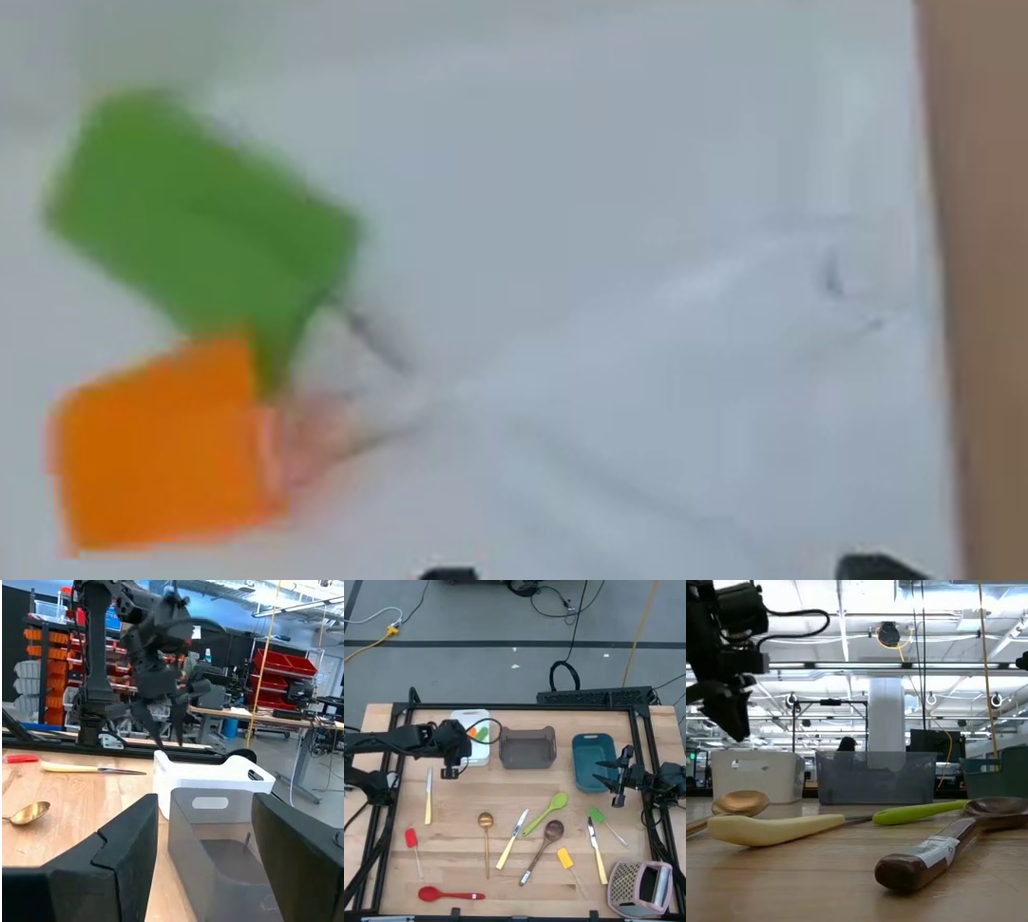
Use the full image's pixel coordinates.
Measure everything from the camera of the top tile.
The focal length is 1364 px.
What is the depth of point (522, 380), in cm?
23.1
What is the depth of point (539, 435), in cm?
23.0
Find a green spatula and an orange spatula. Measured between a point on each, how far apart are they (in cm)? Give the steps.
Green spatula: at (199, 233), depth ≈ 25.2 cm
Orange spatula: at (165, 455), depth ≈ 25.1 cm
Gap in the image plane ≈ 4.2 cm
Depth gap = 25.2 − 25.1 = 0.1 cm
Distance = √(gap in the image plane² + depth gap²) = √(4.2² + 0.1²) = 4.2 cm
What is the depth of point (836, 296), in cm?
21.0
